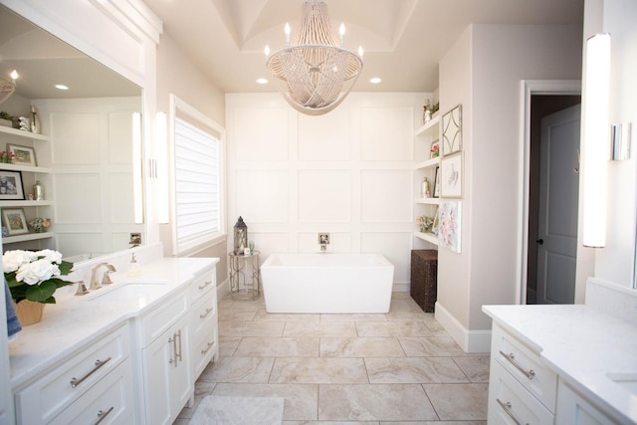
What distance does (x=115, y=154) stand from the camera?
1910 mm

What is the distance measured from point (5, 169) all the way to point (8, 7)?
0.69m

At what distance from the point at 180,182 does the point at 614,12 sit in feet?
10.7

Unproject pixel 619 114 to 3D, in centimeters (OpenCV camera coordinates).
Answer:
(136, -44, 133)

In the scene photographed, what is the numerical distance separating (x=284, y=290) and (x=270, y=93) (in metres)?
2.65

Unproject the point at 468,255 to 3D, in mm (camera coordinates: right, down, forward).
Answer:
(1307, 373, 2557)

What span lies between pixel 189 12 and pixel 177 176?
1409 mm

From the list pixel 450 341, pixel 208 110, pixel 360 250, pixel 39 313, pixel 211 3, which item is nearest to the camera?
pixel 39 313

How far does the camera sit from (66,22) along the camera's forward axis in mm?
1562

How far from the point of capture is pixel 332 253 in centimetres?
414

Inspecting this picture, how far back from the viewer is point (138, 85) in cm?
215

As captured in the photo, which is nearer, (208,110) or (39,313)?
(39,313)

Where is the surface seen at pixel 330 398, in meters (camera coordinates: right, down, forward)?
(0.08, 1.27, 2.00)

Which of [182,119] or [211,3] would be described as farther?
[182,119]

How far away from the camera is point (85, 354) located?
107 cm

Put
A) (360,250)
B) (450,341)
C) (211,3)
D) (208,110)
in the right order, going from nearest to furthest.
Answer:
1. (211,3)
2. (450,341)
3. (208,110)
4. (360,250)

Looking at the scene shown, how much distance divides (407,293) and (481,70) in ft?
9.34

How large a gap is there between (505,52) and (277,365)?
3.23m

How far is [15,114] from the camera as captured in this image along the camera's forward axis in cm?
131

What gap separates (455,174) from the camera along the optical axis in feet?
9.01

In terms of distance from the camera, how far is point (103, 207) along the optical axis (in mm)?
1815

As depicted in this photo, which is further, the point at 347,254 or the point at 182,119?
the point at 347,254

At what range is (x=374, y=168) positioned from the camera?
410 centimetres
